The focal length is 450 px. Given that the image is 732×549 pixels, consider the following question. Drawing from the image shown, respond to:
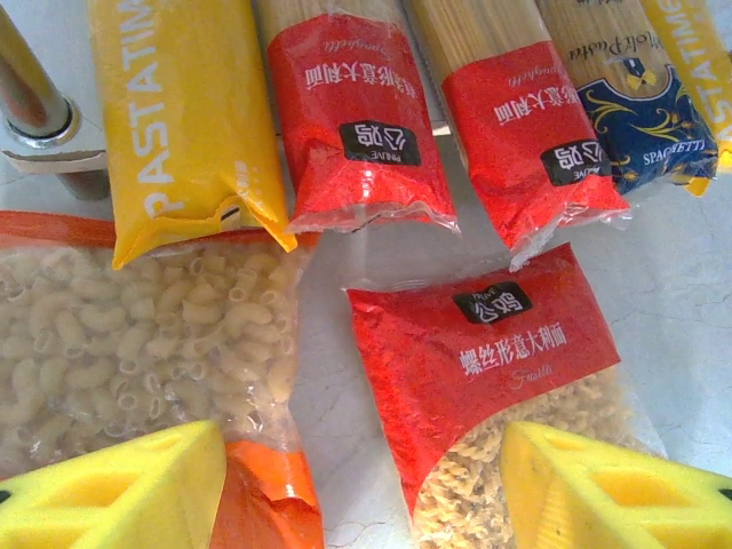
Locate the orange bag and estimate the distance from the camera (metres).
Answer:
(114, 332), 0.203 metres

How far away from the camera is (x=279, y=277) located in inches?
8.95

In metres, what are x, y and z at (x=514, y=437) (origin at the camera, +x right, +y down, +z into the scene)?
(0.030, 0.032, 0.087)

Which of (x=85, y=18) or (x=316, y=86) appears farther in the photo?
(x=85, y=18)

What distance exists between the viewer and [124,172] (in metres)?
0.185

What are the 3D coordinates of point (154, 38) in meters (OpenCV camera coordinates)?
(-0.091, -0.106, 0.197)

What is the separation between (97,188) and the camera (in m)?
0.258

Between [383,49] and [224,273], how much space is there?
0.449 feet

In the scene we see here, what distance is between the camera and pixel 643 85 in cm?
26.6

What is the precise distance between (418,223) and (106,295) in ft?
0.645

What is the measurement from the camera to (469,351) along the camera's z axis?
0.243 metres

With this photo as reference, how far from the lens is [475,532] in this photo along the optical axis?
0.731 ft

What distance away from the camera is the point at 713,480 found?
0.066 m

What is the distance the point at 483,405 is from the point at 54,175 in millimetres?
279

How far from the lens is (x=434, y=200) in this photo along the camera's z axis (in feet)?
0.700

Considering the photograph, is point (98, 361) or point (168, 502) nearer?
point (168, 502)

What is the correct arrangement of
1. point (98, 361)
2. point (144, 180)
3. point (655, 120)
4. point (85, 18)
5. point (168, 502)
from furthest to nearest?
point (655, 120) > point (85, 18) > point (98, 361) > point (144, 180) > point (168, 502)

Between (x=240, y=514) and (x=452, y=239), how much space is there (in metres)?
0.213
